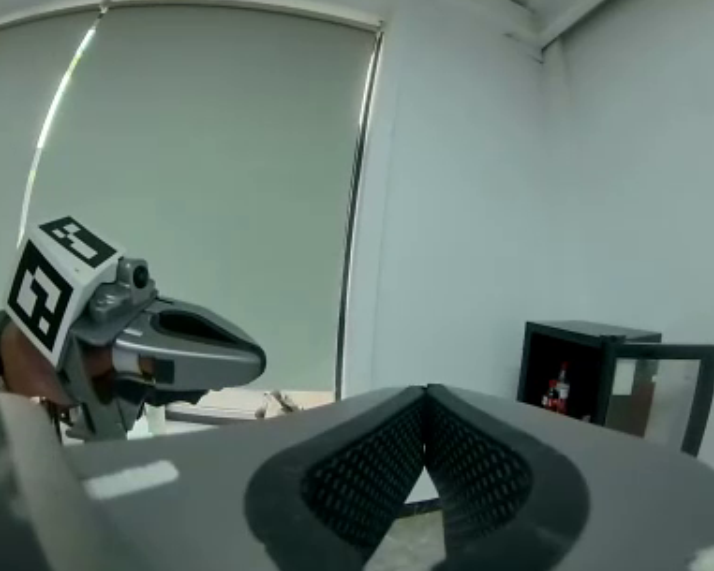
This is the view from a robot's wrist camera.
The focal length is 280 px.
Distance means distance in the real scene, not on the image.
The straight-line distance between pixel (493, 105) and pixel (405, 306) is eighty-nine centimetres.
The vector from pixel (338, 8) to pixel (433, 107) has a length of sixty centimetres.
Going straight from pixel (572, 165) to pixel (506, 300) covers sixty-five centimetres.
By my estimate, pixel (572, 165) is eighty-eight centimetres from the camera.
